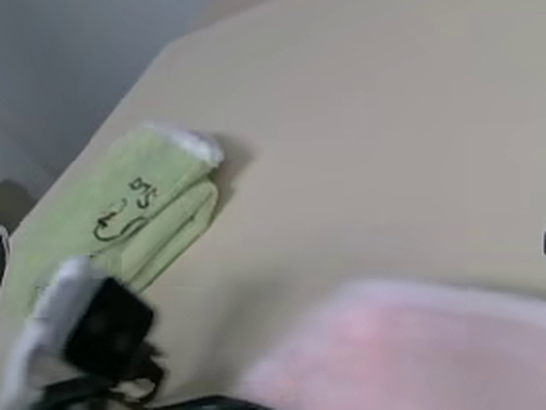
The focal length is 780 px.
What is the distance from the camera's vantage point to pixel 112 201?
50.8 centimetres

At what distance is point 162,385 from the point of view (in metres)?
0.392

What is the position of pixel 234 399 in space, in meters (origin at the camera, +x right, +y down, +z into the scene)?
(-0.014, 0.070, 0.280)

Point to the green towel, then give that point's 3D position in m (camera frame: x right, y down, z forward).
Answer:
(122, 206), at (-0.096, 0.001, 0.493)

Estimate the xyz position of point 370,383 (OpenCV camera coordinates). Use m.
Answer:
(0.033, 0.062, 0.272)

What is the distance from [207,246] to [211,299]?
2.23 inches

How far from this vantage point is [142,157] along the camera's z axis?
0.529 m

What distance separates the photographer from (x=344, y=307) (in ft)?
1.026

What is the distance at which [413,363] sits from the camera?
0.889ft

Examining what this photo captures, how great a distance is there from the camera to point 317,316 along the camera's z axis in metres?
0.345

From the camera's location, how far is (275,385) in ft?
0.969

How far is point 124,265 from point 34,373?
0.206 metres

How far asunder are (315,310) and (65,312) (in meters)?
0.114

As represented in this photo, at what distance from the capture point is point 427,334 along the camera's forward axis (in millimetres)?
279
